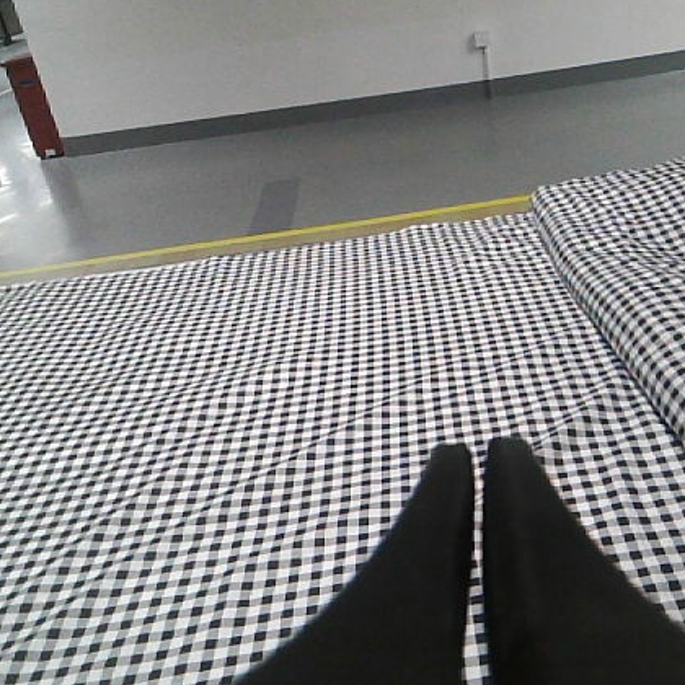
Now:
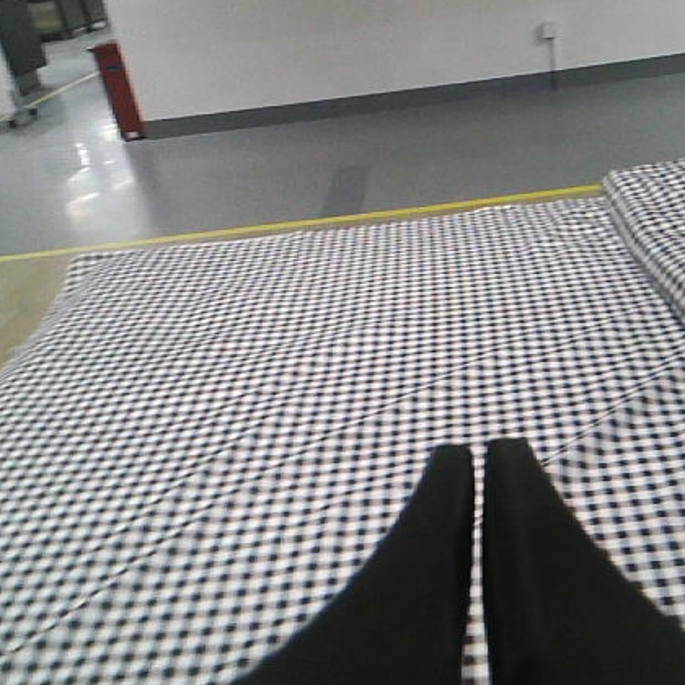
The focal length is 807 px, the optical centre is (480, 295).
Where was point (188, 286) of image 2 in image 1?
[100, 318]
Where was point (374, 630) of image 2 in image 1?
on the gripper
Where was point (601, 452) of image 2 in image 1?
hidden
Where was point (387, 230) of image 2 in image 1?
[316, 251]
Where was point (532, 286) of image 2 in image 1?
[462, 308]
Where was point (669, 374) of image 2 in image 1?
[598, 402]
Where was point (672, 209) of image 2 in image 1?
[600, 225]
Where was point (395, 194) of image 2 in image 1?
[327, 209]
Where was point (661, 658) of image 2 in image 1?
on the gripper
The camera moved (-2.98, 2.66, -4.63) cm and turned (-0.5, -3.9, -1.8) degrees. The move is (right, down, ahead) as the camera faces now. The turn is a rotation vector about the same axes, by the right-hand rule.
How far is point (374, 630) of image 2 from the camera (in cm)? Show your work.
In image 1: it moves with the camera, so can't triangulate
Estimated depth ≈ 7.2 cm
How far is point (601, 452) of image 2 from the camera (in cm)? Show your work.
In image 1: hidden, so can't triangulate
Estimated depth ≈ 85.3 cm
